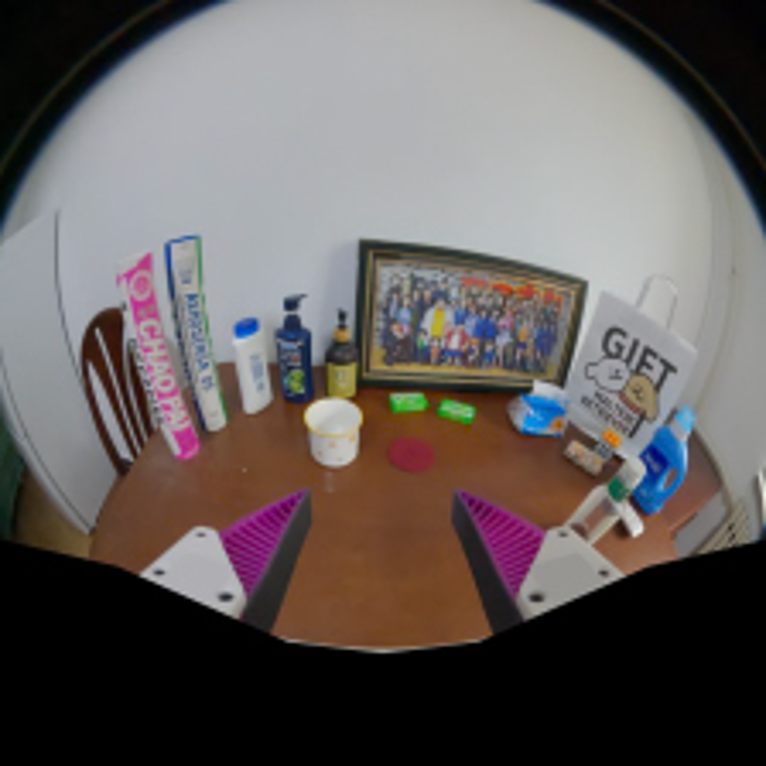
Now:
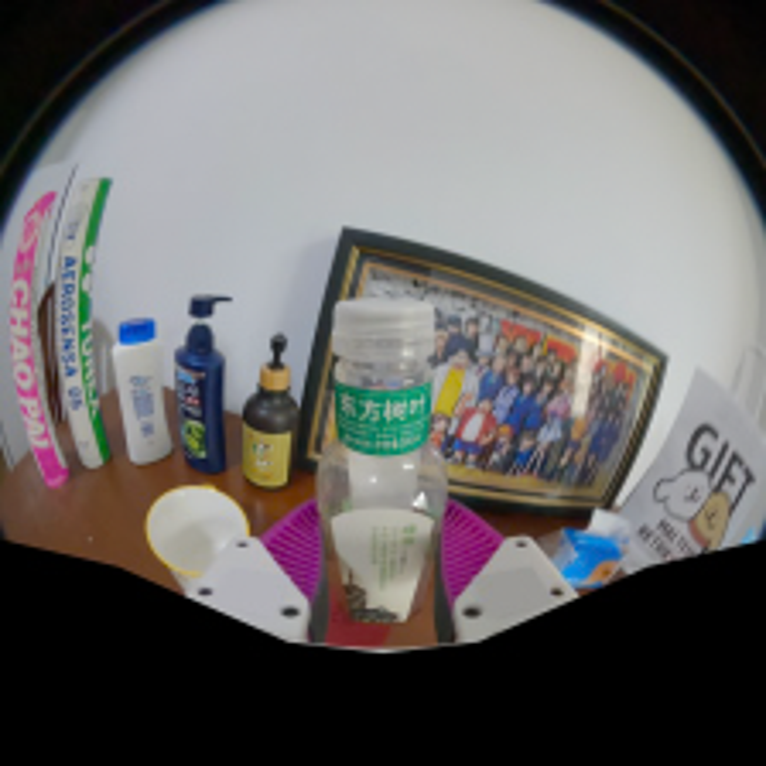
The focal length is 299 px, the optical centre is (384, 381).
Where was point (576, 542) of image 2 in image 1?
[530, 402]
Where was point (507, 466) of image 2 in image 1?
[481, 362]
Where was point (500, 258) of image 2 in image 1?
[456, 236]
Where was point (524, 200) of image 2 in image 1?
[469, 194]
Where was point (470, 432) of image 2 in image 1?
[453, 345]
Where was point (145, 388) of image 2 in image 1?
[258, 360]
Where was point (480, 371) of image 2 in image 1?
[453, 308]
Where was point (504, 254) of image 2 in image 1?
[458, 233]
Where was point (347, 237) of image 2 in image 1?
[363, 244]
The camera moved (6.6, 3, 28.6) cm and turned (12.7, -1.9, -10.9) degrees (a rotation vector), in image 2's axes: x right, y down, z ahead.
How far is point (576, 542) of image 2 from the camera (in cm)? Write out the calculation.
In image 1: (530, 402)
Lens distortion: too large to triangulate
Depth by eye: about 27.5 cm
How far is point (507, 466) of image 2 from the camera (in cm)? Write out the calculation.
In image 1: (481, 362)
Lens distortion: too large to triangulate
Depth by eye: about 41.4 cm
